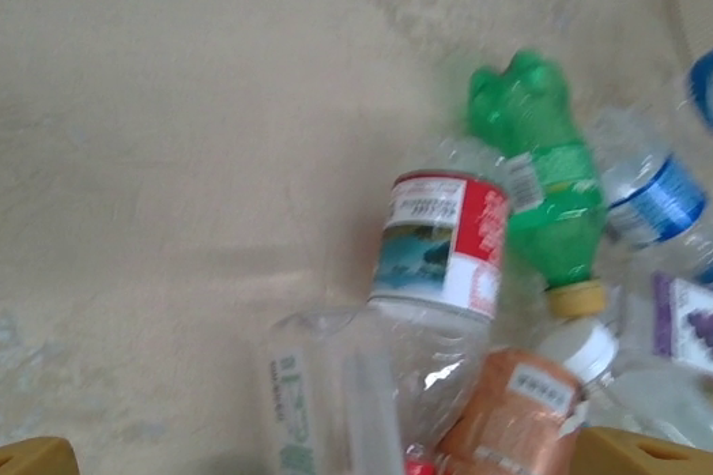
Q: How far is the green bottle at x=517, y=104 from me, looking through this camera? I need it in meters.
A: ~0.309 m
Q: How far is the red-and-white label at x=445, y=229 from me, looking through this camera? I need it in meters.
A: ~0.248 m
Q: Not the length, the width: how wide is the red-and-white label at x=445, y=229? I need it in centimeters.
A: ~5.6 cm
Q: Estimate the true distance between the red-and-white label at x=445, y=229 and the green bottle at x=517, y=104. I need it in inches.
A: ~4.5 in
